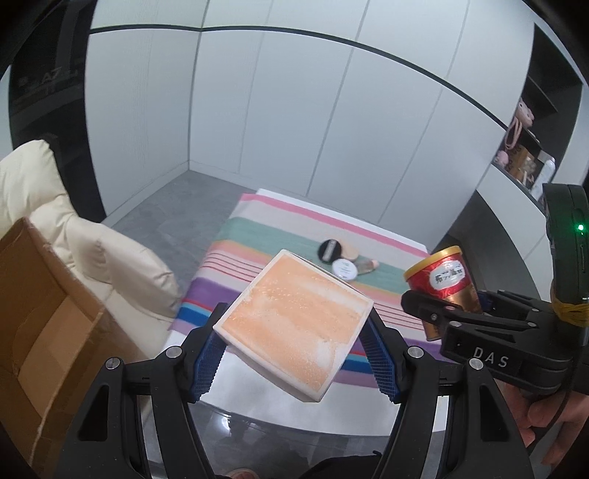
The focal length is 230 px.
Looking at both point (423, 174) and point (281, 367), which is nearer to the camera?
point (281, 367)

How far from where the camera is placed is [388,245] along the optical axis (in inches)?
22.75

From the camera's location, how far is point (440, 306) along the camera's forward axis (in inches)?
5.00

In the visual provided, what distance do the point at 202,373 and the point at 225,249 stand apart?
15.32 inches

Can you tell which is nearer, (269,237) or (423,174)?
(269,237)

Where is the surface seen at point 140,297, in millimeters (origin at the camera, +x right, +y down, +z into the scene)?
(-271, 85, 328)

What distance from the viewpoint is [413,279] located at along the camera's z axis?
15.8 centimetres

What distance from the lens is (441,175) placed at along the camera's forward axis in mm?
982

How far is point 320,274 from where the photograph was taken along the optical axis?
9.9cm

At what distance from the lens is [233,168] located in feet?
4.50

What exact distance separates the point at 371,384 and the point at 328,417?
94mm

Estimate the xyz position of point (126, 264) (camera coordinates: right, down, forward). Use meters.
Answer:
(-0.275, 0.024, 0.298)

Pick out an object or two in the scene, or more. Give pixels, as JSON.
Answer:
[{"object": "cardboard box", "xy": [44, 313]}]

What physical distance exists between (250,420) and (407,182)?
1242 mm

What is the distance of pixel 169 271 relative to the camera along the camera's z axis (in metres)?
0.33

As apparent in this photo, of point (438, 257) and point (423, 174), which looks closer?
point (438, 257)

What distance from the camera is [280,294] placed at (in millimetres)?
92

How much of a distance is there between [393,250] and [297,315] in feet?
1.83
